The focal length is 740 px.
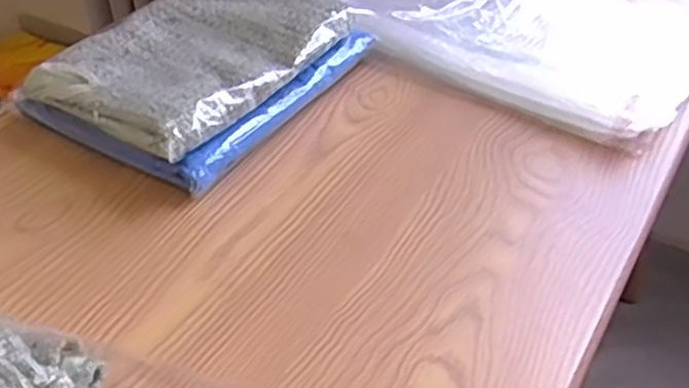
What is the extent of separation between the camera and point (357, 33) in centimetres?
76.2

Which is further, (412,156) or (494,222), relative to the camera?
(412,156)

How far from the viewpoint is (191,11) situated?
0.754 m

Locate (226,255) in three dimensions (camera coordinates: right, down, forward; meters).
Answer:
(-0.092, 0.048, 0.578)

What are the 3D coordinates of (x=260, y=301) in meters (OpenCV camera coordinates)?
(-0.062, 0.078, 0.543)

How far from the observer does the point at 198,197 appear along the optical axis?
0.615 metres

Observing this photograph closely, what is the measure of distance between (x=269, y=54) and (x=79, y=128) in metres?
0.190

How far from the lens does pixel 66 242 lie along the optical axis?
1.960ft

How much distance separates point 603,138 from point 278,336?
35.3 cm

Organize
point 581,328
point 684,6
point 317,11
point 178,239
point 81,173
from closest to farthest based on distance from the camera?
point 581,328 → point 178,239 → point 81,173 → point 317,11 → point 684,6

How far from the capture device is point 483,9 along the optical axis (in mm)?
810

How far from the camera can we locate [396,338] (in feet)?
1.710

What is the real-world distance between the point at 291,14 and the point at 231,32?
6.1 cm

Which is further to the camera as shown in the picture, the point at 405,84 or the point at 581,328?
the point at 405,84

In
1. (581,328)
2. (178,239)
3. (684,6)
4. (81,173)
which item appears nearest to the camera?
(581,328)

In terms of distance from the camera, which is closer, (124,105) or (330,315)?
(330,315)

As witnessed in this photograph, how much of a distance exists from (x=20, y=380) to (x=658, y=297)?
1.338 m

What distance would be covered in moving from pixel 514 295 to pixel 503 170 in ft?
0.461

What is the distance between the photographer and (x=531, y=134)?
2.273ft

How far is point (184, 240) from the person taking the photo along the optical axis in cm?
59.2

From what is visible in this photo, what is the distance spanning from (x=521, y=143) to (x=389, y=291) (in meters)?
0.217

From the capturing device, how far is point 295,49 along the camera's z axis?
27.43 inches

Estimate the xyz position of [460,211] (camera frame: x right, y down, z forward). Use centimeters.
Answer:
(9.6, 1.5, 61.7)
